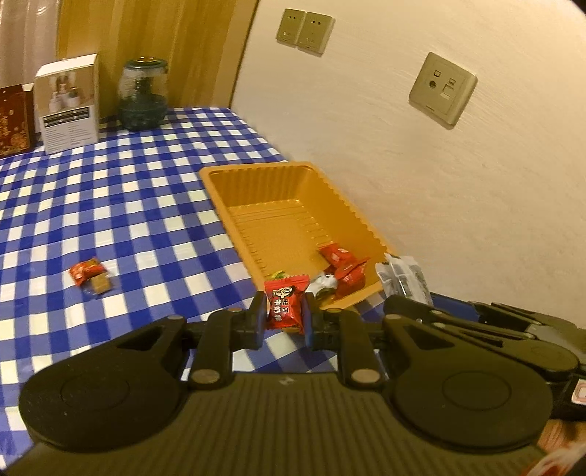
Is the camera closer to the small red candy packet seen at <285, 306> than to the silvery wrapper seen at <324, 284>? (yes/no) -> yes
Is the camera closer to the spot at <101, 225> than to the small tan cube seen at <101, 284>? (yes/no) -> no
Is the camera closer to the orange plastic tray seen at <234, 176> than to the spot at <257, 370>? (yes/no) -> no
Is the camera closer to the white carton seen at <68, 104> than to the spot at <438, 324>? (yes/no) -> no
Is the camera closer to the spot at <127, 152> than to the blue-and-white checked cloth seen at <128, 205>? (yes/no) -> no
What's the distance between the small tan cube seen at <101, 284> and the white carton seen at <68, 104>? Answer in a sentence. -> The 3D distance between the small tan cube seen at <101, 284> and the white carton seen at <68, 104> comes to 0.40 meters.
